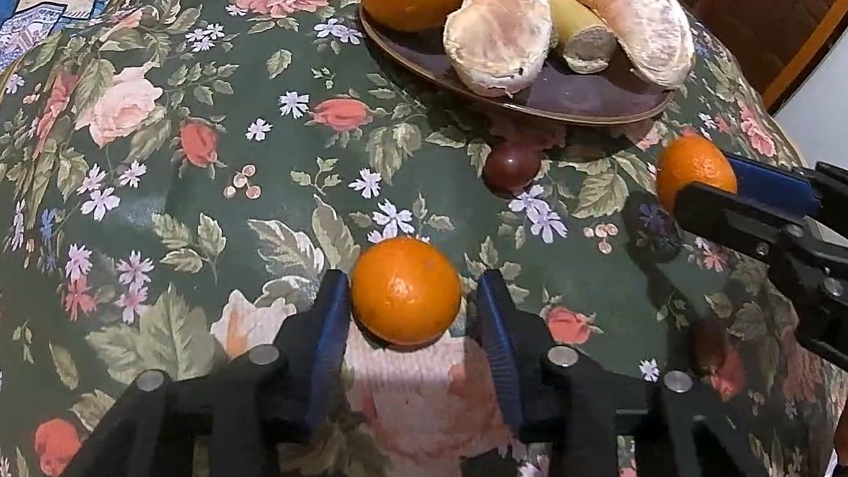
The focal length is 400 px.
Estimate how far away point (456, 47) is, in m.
0.139
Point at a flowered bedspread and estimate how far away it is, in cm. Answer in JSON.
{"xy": [195, 151], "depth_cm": 13.8}
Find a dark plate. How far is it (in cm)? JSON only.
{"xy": [615, 96], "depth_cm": 19.2}
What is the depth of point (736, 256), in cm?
15.2
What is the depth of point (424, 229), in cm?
14.5
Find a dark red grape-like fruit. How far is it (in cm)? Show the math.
Position in the image: (512, 165)
Edges: (506, 193), (517, 143)
Size in the image = sqrt((517 - 506)^2 + (193 - 143)^2) = 51 px
Actual size ≈ 2.1 cm
Depth = focal length * actual size / size in the image = 400 * 2.1 / 51 = 16.5 cm
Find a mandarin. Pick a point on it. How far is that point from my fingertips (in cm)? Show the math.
Where the fingertips would meet: at (415, 284), depth ≈ 13.1 cm
Mandarin: at (406, 290), depth ≈ 10.5 cm
Ahead = object depth - fingertip depth = 10.5 - 13.1 = -2.6 cm
Right of the fingertips ≈ -0.2 cm
Down from the fingertips ≈ -0.5 cm
Straight-line distance = sqrt(ahead^2 + right^2 + down^2) = sqrt((-2.6)^2 + (-0.2)^2 + (-0.5)^2) = 2.7 cm
